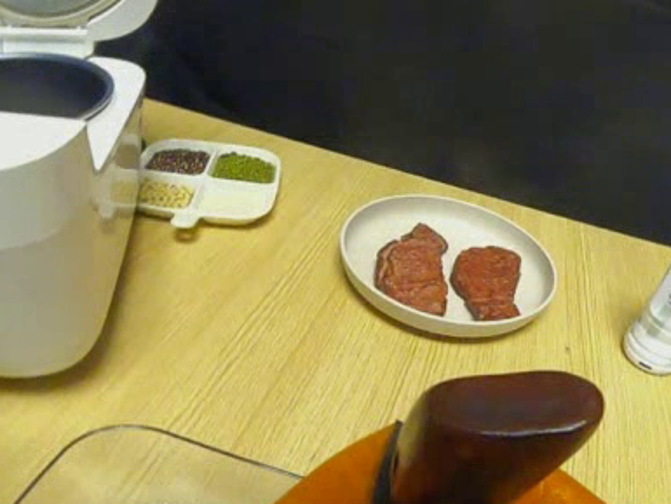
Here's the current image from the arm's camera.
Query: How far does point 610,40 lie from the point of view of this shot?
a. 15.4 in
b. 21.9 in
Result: b
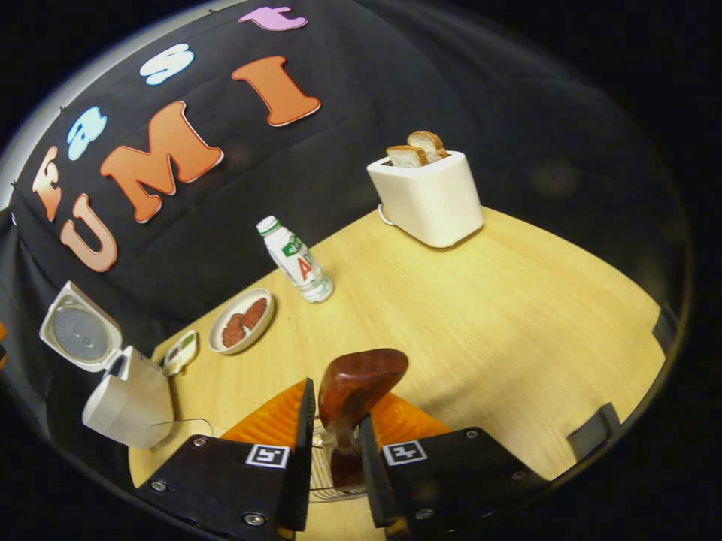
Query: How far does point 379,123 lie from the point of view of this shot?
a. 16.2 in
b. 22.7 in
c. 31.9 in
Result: b
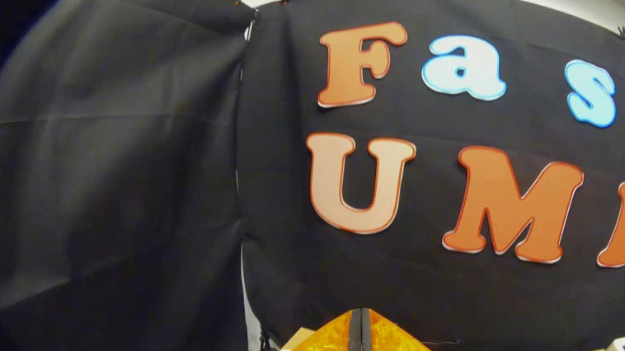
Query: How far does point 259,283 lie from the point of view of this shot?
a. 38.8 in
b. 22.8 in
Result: a
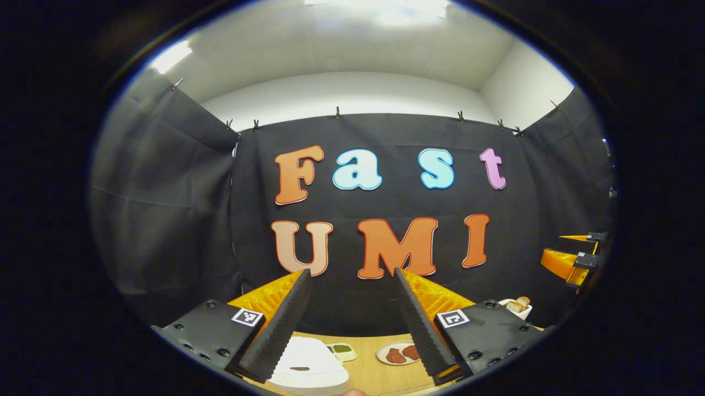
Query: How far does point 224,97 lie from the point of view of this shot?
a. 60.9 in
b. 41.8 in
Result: b
